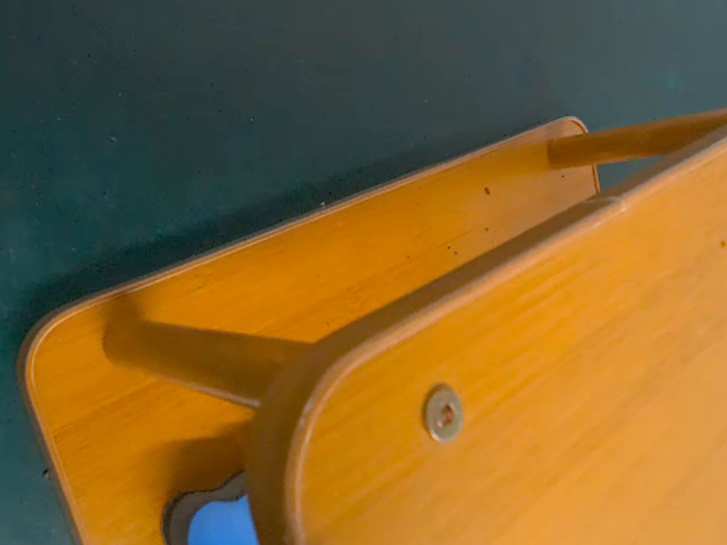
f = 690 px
Which one is farther, camera-wise: pixel (571, 459) or the metal screw near (445, 411)?
[a] the metal screw near (445, 411) [b] pixel (571, 459)
[b]
Which one is farther, camera-wise: pixel (606, 126) or pixel (144, 501)?
[a] pixel (606, 126) [b] pixel (144, 501)
[a]
Which one is farther, camera-wise: pixel (515, 145) or pixel (18, 440)?
[a] pixel (18, 440) [b] pixel (515, 145)
[b]
Which one is farther, camera-wise: pixel (266, 270) or pixel (352, 488)?
[a] pixel (266, 270) [b] pixel (352, 488)
[a]
